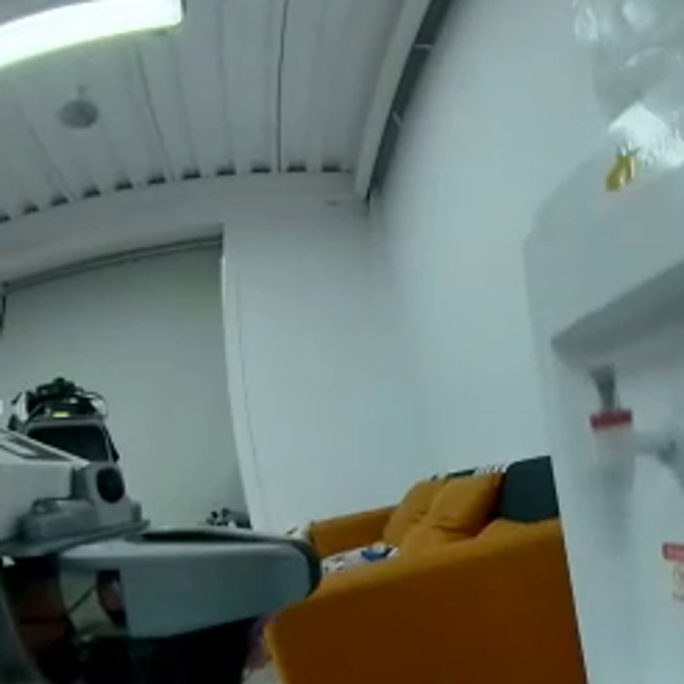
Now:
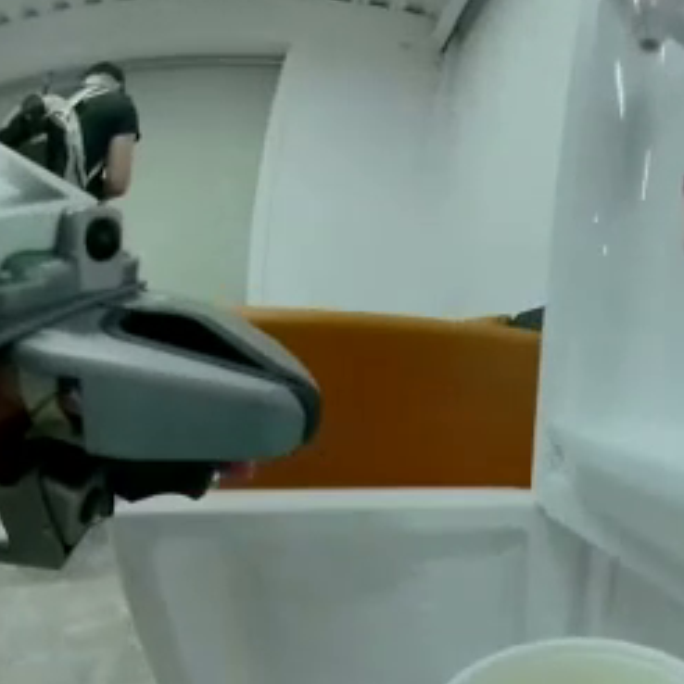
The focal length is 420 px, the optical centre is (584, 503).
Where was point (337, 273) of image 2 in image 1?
[320, 434]
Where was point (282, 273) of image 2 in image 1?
[268, 442]
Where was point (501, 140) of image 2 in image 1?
[445, 292]
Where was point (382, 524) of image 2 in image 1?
out of view
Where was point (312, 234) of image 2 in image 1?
[288, 402]
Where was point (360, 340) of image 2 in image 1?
[403, 586]
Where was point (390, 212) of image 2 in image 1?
[355, 365]
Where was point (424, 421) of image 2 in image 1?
[471, 633]
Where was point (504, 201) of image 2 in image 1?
[464, 352]
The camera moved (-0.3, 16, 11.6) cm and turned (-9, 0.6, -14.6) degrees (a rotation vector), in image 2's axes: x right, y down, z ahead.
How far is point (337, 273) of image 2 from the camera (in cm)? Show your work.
Match in image 1: (320, 434)
Lens distortion: too large to triangulate
Depth ≈ 209.6 cm
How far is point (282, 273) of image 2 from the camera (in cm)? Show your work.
Match in image 1: (268, 442)
Lens distortion: too large to triangulate
Depth ≈ 197.3 cm
